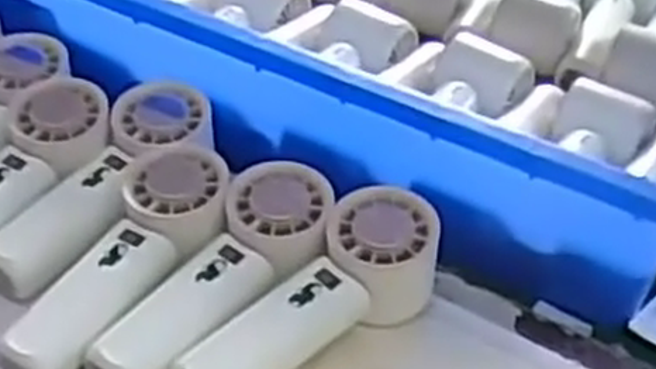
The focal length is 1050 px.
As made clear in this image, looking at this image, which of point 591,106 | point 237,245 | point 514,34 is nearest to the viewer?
point 237,245

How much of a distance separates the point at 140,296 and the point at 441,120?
18.3 cm

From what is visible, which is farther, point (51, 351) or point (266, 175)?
point (266, 175)

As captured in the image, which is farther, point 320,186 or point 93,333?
point 320,186

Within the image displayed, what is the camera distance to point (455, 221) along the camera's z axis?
61.1cm

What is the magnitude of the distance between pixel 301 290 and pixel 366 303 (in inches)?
1.39

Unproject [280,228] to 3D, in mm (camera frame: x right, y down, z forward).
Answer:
(-25, 24, 558)

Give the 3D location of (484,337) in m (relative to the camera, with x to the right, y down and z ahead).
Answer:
(0.084, 0.081, 0.560)

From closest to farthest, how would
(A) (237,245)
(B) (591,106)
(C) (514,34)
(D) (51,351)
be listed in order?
(D) (51,351)
(A) (237,245)
(B) (591,106)
(C) (514,34)

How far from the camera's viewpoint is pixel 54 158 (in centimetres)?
61.3

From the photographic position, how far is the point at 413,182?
612 mm

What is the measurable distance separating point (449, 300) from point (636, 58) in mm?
279

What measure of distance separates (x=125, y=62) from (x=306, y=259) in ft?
0.73

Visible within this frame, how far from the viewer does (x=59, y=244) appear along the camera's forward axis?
57.5 cm

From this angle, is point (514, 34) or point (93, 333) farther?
point (514, 34)

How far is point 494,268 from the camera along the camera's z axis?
0.61 metres

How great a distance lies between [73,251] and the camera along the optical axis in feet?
1.89

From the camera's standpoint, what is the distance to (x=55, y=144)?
613mm

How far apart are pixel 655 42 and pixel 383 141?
25.7 centimetres

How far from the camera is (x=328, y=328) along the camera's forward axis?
1.761 ft

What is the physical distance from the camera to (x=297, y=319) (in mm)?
528

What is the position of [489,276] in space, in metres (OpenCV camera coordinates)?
(0.094, 0.054, 0.611)

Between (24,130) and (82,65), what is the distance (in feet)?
0.31
